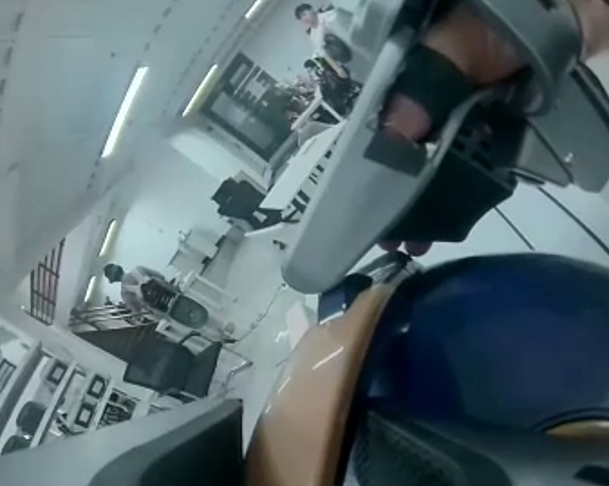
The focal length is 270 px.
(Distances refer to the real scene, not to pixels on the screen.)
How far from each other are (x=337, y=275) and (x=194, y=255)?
563.6cm

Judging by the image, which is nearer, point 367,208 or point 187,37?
point 367,208

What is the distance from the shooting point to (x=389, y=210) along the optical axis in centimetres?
9.5

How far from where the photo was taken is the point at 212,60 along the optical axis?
4.78 metres

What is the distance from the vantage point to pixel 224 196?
291.9 centimetres

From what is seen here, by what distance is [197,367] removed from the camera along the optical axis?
6.653ft

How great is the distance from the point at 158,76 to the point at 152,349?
12.658 ft

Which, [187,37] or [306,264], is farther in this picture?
[187,37]

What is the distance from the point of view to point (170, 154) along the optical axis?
4520 mm

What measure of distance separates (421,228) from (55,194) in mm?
4163

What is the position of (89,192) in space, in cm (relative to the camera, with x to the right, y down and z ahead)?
(-338.2, -87.1, 363.3)

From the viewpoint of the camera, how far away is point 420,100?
0.08 m

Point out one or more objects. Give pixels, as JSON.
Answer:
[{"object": "handle", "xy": [297, 412]}]

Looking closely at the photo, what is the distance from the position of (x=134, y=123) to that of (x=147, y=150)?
624 mm

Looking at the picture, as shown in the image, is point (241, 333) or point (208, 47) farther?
point (208, 47)

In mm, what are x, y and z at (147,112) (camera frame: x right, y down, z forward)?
(-2627, -2258, 4054)

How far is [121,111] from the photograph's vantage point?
2.54 m

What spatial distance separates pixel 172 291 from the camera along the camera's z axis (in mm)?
2667
